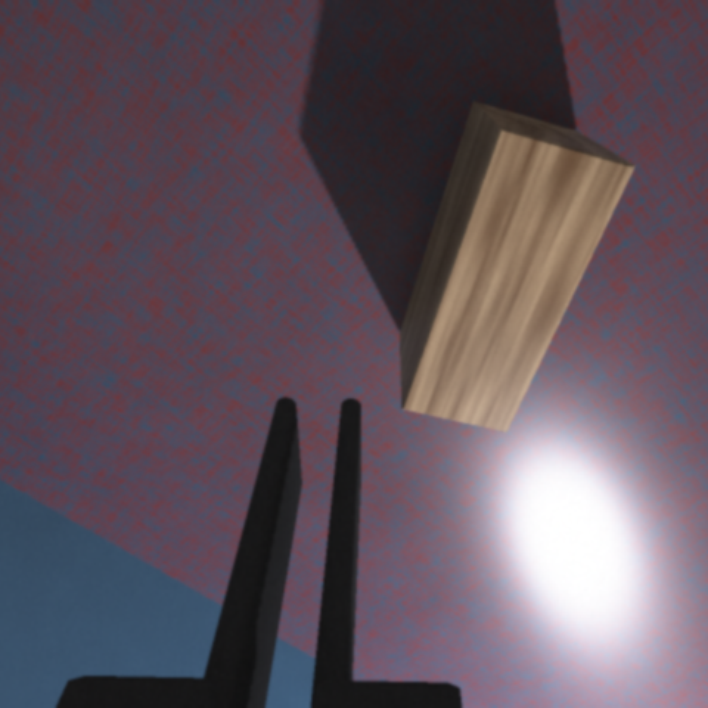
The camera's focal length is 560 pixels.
Looking at the image, does the block sit to the right of the end effector? Yes or no?
Yes.
How far away is the spot at pixel (561, 698) from the hand's fingertips? Roughly is fine. Say it as you would aloud.
Seventeen inches.
Lateral shift needed to align the end effector with the spot at pixel (545, 630)? Roughly is fine. Say it as you would aloud.
Right: five inches.
Align with the spot at pixel (211, 74): left or right?
Left.
How far is the block from me, looking through this camera? Roughly is fine. Say it as you would aloud.
Seven inches.
